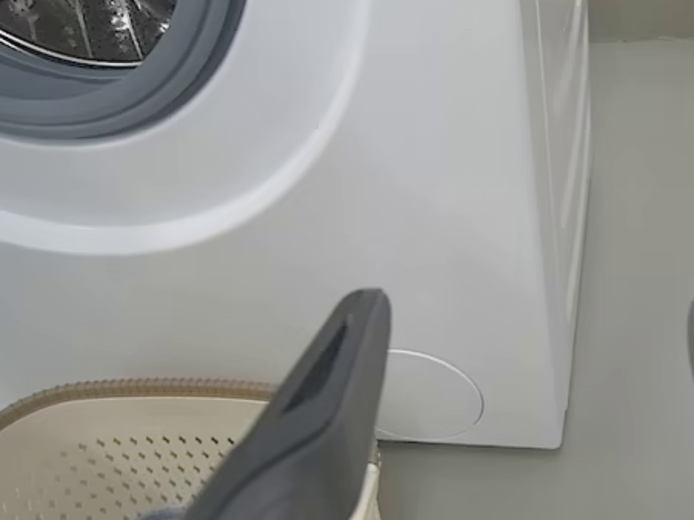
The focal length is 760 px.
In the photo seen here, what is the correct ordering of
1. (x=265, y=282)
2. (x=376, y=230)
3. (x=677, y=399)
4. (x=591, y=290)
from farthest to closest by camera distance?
(x=591, y=290) → (x=677, y=399) → (x=265, y=282) → (x=376, y=230)

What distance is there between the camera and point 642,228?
0.715 m

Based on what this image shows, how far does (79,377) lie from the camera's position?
63.4 centimetres

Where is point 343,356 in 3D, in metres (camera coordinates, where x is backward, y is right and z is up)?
(-0.087, 0.000, -0.010)

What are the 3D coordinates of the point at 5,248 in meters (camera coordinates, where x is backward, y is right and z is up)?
(-0.546, -0.215, 0.009)

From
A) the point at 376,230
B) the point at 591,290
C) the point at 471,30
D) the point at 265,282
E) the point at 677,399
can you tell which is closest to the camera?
the point at 471,30

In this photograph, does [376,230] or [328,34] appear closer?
[328,34]

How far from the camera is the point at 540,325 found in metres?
0.456

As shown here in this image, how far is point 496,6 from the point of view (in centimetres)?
32.6

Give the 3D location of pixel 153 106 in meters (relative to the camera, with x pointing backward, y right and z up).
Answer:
(-0.449, -0.105, 0.086)

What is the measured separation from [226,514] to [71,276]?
50.5 centimetres

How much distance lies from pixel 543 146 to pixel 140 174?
24.4 cm

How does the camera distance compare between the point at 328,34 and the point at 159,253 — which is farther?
the point at 159,253

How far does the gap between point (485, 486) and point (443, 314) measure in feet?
0.531

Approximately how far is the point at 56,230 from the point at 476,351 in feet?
0.920

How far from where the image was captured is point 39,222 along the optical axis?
0.540 meters

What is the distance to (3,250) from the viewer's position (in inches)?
21.51

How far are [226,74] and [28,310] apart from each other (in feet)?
0.860

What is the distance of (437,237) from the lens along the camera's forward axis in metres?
0.431

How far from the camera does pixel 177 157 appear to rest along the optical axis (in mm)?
473

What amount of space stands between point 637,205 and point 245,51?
0.489 metres

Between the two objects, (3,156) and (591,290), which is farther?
(591,290)

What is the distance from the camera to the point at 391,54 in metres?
0.360
